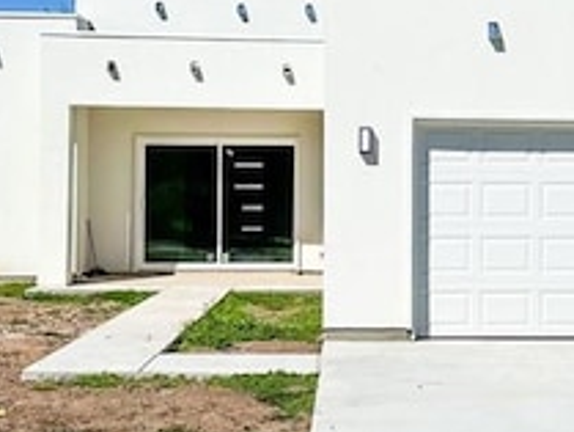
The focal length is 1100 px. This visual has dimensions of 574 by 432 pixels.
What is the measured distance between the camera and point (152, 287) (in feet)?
53.6

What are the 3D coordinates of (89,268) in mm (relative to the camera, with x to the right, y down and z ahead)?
(-3111, 819, 18161)

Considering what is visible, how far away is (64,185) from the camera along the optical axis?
16.7m

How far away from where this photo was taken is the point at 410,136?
1131cm

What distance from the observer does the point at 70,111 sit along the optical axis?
16769mm

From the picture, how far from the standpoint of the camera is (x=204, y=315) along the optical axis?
13.3 m

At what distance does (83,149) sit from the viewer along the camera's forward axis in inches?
694

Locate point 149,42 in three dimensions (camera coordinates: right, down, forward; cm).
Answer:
(-201, -259, 1667)

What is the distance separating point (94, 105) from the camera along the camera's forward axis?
55.3 feet

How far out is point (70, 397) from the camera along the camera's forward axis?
8854 mm

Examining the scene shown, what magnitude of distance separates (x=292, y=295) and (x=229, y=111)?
360 cm

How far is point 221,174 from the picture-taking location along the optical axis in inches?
716

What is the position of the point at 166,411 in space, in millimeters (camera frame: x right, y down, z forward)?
(-863, 1422, 8279)
